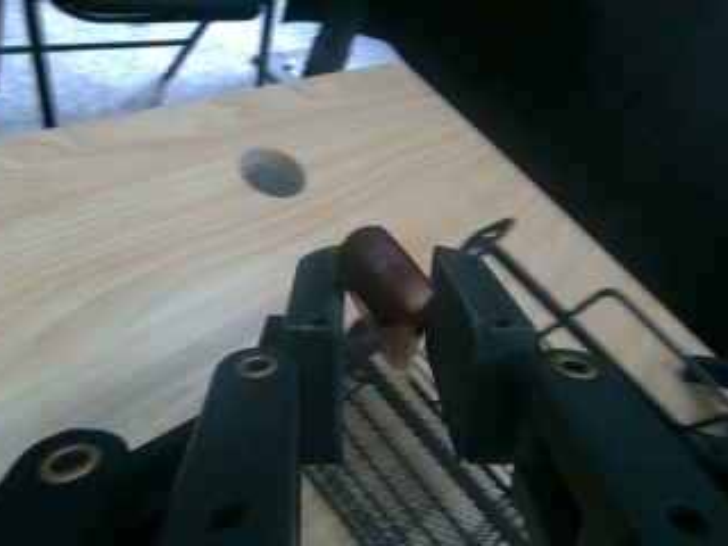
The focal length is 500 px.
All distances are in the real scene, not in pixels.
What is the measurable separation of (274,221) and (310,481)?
167 millimetres

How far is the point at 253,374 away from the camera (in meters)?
0.07

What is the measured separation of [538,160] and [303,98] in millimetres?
1025

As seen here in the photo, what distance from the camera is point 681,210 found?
112.5 centimetres

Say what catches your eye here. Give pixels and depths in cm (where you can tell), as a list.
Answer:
- wire basket (542,308)
- reddish-brown wooden handle (385,278): 9.1 cm

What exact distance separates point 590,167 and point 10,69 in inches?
54.00

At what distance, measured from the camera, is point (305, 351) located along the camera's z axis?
0.247 feet

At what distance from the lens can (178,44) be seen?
115.4cm

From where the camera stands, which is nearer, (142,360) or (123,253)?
(142,360)

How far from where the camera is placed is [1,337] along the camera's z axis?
0.22m

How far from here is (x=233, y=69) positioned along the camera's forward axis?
4.519ft

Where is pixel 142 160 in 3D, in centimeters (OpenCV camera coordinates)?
(-14.5, -7.3, 31.5)

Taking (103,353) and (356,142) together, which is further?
(356,142)

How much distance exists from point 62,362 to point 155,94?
3.765 ft

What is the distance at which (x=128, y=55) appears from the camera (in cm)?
123.0

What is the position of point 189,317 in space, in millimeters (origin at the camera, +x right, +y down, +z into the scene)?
(-96, 24, 267)

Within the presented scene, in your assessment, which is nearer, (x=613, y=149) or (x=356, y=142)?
(x=356, y=142)

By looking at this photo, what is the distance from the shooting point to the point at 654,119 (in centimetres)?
109.6
